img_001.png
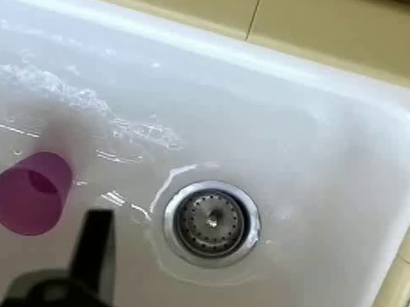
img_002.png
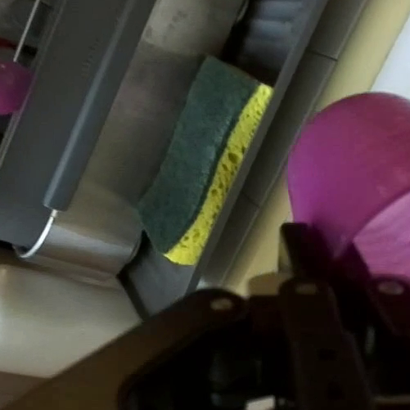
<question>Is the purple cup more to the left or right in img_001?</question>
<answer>left</answer>
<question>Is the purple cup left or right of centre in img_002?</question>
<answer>right</answer>
